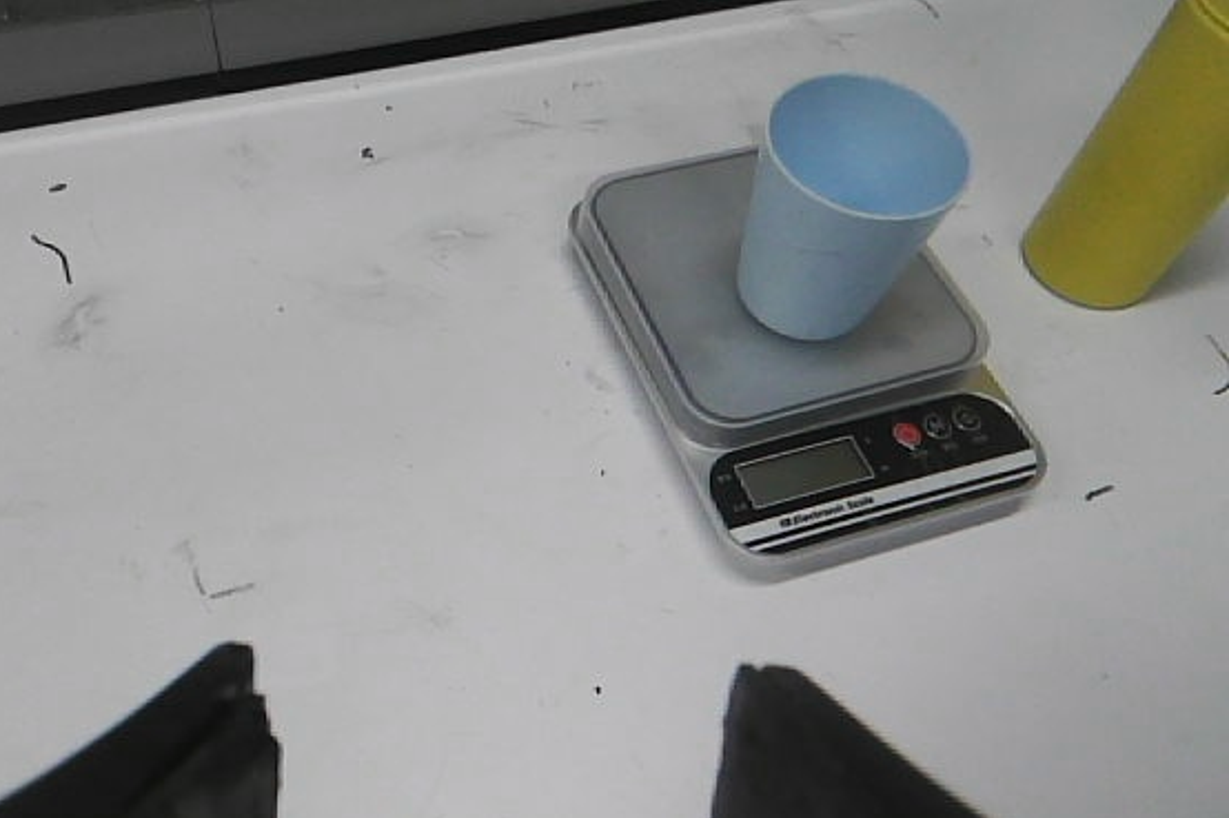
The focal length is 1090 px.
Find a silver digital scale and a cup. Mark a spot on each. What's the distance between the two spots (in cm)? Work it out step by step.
Silver digital scale: pixel (877, 440), depth ~ 44.7 cm
Cup: pixel (861, 162), depth ~ 43.5 cm
Gap in the image plane ~ 11.0 cm
Depth gap = 44.7 - 43.5 = 1.2 cm
Distance = sqrt(gap in the image plane**2 + depth gap**2) = sqrt(11.0**2 + 1.2**2) = 11.1 cm
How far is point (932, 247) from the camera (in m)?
0.543
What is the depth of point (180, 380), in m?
0.463
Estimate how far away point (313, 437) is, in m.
0.452
